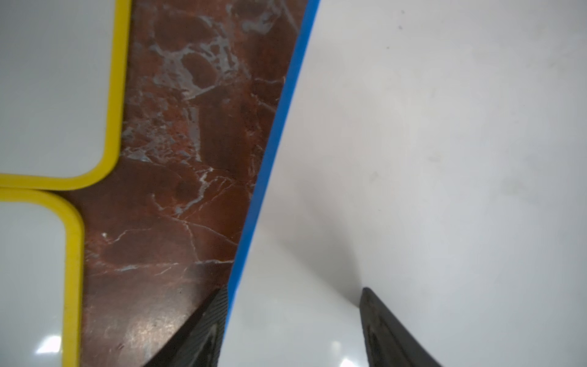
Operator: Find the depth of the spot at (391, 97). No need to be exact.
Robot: 90 millimeters
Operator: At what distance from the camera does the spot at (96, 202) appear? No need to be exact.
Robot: 109 millimeters
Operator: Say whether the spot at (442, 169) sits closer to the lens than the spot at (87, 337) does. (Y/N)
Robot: Y
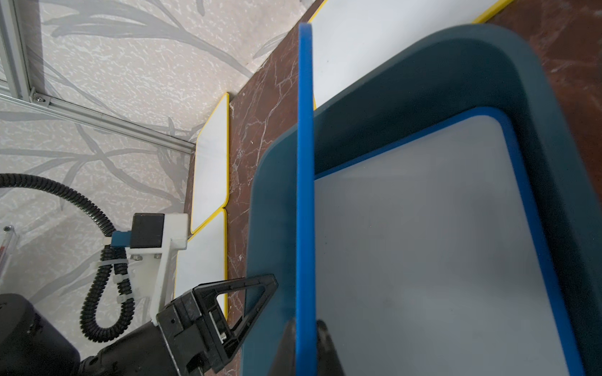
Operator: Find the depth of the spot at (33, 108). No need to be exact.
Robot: 616 millimeters
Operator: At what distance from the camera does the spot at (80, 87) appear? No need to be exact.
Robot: 605 millimeters
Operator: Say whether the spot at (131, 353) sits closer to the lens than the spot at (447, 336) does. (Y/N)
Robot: N
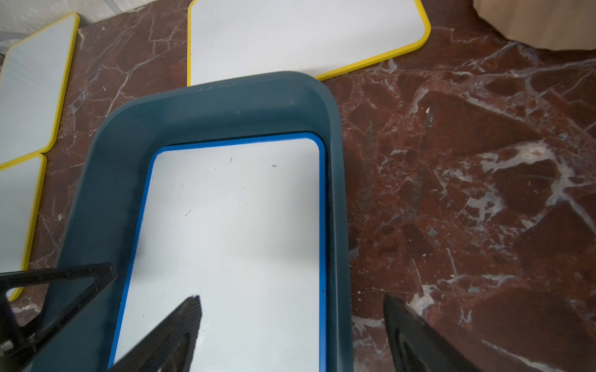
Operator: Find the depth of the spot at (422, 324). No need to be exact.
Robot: 73 millimeters
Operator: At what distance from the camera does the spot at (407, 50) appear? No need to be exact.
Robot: 227 millimeters
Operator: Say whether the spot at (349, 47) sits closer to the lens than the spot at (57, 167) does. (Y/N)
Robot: Y
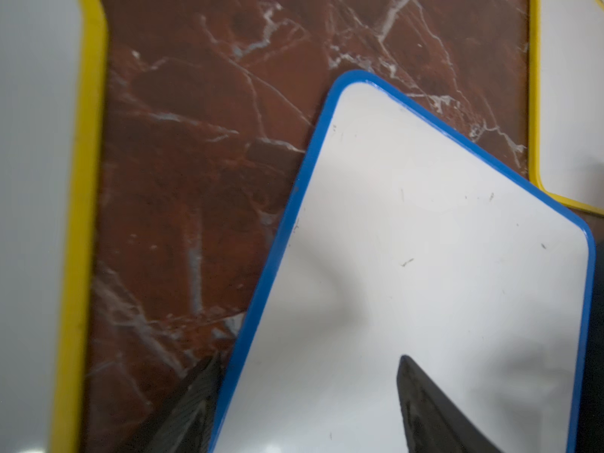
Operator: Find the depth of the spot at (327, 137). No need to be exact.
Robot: 120 millimeters
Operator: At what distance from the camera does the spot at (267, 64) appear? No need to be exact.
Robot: 111 millimeters
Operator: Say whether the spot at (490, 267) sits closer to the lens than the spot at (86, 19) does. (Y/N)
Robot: N
